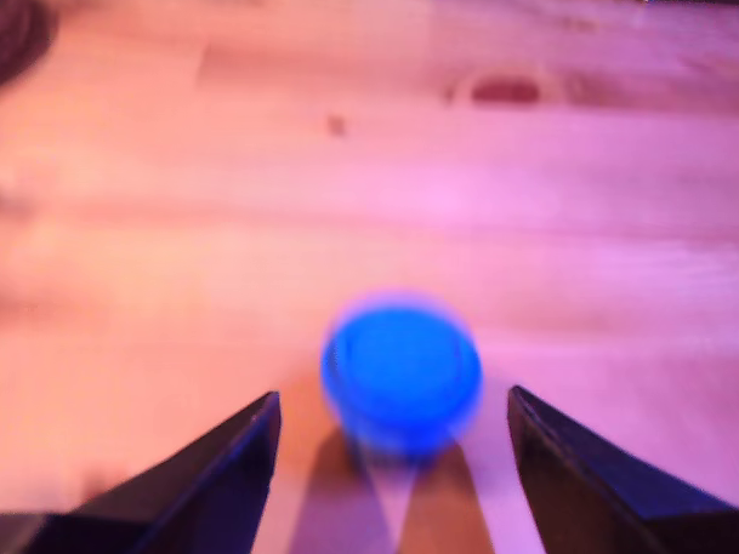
From the camera's point of view, which is nearer: the pine table seen at 488,195 or the surface at 296,450? Tell me briefly.
=> Looks like the surface at 296,450.
How far would I have to move to get from the surface at 296,450 to the pine table seen at 488,195 in a straight line? Tell me briefly.
=> Around 12.6 centimetres, point to point.
Which is further off, the surface at 715,520 or the surface at 718,475? Tell me briefly.
=> The surface at 718,475, it's more distant.
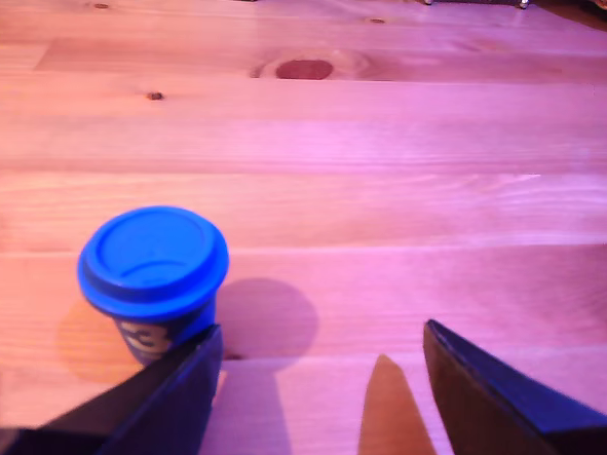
From the camera's point of view, which is nearer: the surface at 50,38 or the light pine table seen at 401,189? Tell me briefly.
=> Looks like the light pine table seen at 401,189.
How far would I have to move to get from the surface at 249,22 to the light pine table seen at 401,189 in a straight line? Tell me briefly.
=> Around 19.8 centimetres, point to point.
Which is further off, the surface at 295,314 or the surface at 287,419? Tell me briefly.
=> The surface at 295,314, it's more distant.
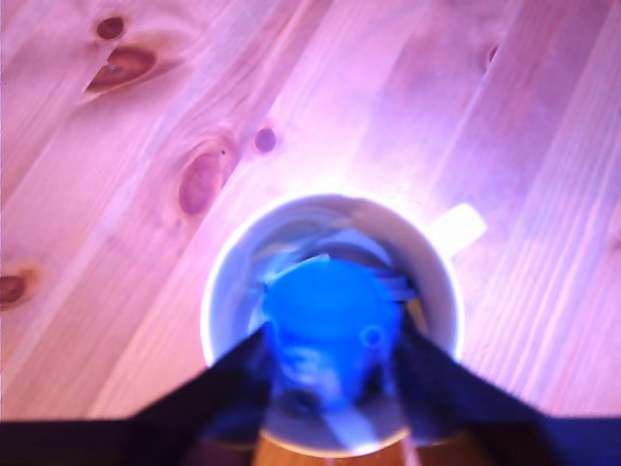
From the camera's point of view, which is nearer: the surface at 277,222 or the surface at 355,97? Tell me briefly.
=> Looks like the surface at 277,222.
How far would I have to move to get from the surface at 254,220 to the surface at 386,83 in a straight line? Tell me briefly.
=> Around 13.3 centimetres, point to point.
Which is further off, the surface at 263,135 or the surface at 254,220? Tell me briefly.
=> The surface at 263,135, it's more distant.
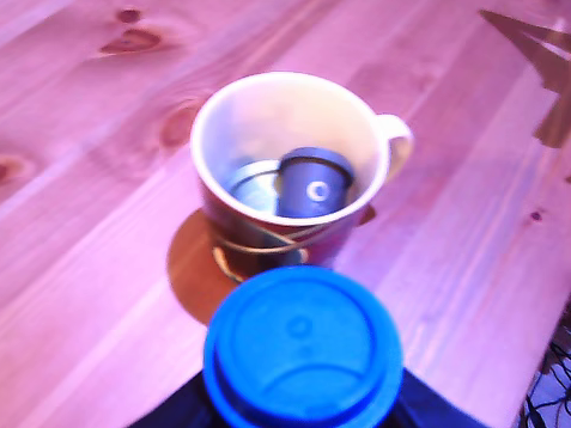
From the camera's point of view, which is nearer: the surface at 77,240 or the surface at 478,38? Tell me briefly.
=> Looks like the surface at 77,240.
How far would I have to move to get from the surface at 371,353 to the dark capsule seen at 313,183 in a straight line? Tell me briefly.
=> Around 16.1 centimetres, point to point.
Which is further off, the surface at 253,40 or the coffee cup seen at 291,167? Tell me briefly.
=> The surface at 253,40, it's more distant.
